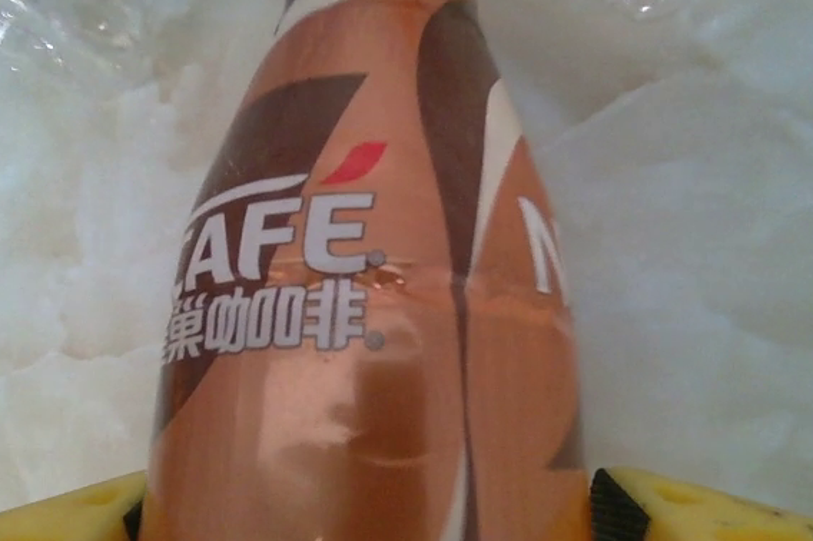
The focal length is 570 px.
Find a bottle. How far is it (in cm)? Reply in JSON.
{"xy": [367, 442], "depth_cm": 5.6}
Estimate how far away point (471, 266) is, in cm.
6.4
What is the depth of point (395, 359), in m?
0.058
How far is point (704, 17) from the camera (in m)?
0.116
